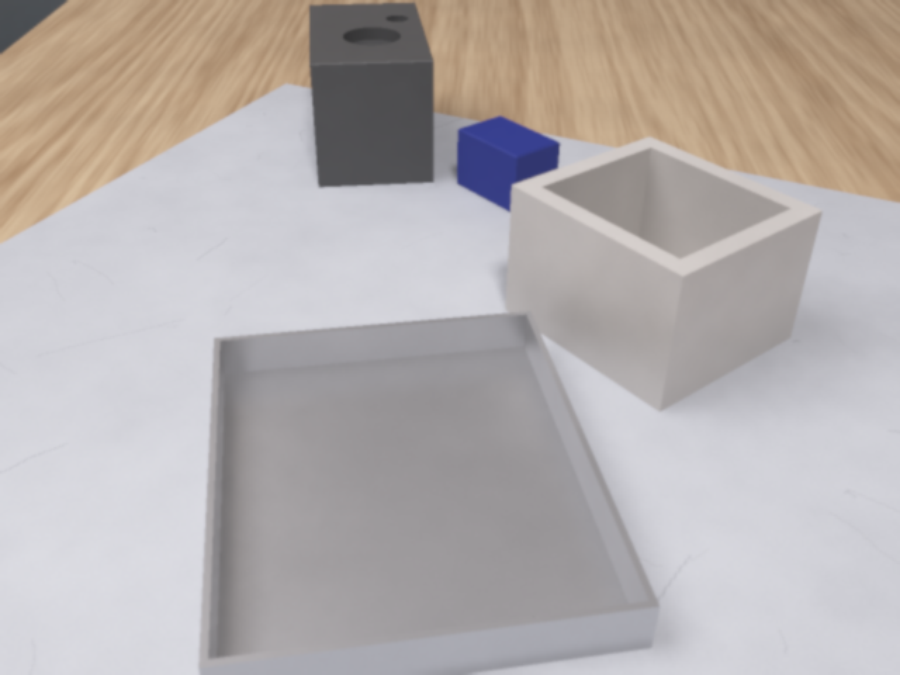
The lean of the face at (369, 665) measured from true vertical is 0 deg.
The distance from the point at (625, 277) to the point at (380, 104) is 7 inches.
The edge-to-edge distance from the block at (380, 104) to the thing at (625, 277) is 4 inches.
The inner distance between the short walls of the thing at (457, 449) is 5 inches.
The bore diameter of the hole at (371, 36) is 1 inch.
